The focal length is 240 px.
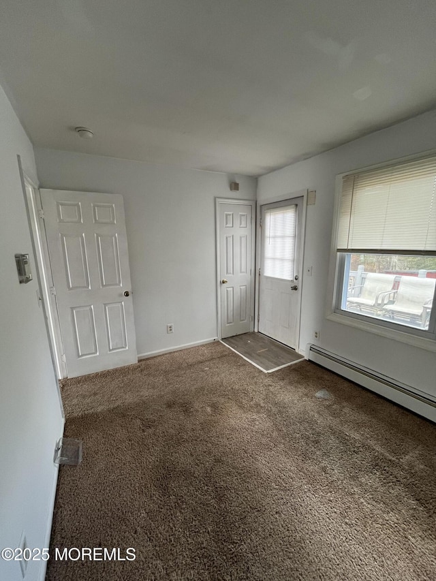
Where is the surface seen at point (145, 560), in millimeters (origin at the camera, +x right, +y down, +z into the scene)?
(-356, 1328, 1169)

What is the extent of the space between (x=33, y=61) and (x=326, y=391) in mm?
3302

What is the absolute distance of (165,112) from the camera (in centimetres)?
176

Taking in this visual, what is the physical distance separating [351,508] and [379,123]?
111 inches

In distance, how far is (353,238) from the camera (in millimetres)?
2473

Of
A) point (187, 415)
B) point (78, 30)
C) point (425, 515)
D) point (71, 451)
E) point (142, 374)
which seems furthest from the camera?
point (142, 374)

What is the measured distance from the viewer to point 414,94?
5.25 feet

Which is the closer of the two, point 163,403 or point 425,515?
point 425,515

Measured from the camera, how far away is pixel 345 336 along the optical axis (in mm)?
2650

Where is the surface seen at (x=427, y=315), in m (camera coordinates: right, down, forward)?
(1.79, 0.22, 2.04)

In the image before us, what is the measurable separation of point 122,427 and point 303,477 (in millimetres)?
1454

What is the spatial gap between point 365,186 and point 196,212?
198 centimetres

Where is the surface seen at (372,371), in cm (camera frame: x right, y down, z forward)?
(157, 82, 242)

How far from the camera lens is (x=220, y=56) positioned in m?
1.24

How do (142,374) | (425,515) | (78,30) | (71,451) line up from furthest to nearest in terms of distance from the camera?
1. (142,374)
2. (71,451)
3. (425,515)
4. (78,30)

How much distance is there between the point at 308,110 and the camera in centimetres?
176

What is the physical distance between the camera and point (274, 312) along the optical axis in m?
3.67

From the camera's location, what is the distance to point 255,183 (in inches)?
146

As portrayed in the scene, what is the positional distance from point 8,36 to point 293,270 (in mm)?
3089

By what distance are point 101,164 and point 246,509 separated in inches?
131

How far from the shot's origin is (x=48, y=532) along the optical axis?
1.26m

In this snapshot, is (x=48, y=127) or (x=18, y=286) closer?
(x=18, y=286)

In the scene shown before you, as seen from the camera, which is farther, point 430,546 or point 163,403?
point 163,403
